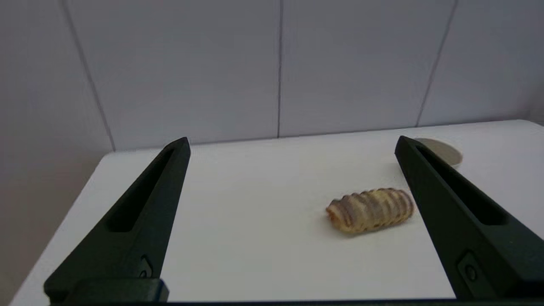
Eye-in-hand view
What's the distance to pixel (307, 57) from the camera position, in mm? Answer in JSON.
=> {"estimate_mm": 630}
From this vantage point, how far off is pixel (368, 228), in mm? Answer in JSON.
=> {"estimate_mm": 447}
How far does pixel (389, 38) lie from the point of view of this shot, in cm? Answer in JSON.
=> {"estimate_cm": 64.2}
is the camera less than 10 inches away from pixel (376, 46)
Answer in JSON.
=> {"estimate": false}
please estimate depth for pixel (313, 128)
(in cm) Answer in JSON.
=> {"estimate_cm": 73.4}
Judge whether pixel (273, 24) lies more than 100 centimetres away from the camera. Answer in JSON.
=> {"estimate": false}
